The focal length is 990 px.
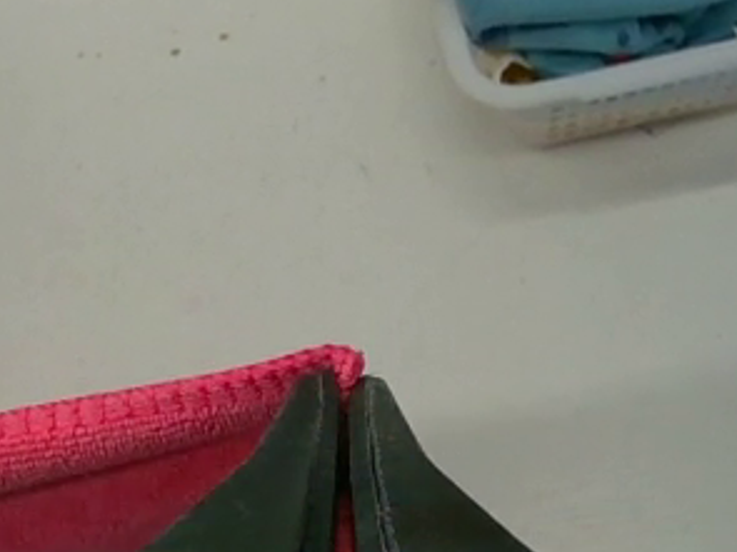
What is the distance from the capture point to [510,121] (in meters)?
0.569

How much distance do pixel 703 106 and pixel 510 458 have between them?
0.241 metres

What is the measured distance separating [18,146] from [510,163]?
347 mm

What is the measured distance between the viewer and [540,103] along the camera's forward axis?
20.06 inches

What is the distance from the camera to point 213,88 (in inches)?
26.97

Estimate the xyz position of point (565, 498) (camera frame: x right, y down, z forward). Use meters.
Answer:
(0.103, 0.117, 0.516)

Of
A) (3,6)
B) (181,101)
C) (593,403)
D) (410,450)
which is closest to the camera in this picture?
(410,450)

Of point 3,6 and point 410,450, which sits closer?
point 410,450

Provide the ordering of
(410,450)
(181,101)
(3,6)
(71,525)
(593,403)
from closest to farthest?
(410,450) → (71,525) → (593,403) → (181,101) → (3,6)

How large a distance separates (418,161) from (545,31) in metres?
0.122

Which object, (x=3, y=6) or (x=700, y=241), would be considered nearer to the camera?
(x=700, y=241)

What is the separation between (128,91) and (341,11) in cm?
16.1

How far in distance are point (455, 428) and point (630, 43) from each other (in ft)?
0.778

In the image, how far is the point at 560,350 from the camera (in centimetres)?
55.4

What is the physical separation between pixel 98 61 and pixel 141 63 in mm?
35

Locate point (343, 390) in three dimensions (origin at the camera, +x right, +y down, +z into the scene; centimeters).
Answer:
(-0.4, 1.6, 13.6)

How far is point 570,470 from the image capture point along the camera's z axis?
52.2cm

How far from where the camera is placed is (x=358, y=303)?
0.590 metres

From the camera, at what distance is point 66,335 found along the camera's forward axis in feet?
2.019

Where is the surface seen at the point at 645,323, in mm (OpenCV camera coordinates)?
(155, 27, 552)

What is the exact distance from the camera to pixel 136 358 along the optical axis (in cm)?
59.9

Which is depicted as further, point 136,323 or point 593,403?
point 136,323

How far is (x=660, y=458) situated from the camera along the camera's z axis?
517 mm
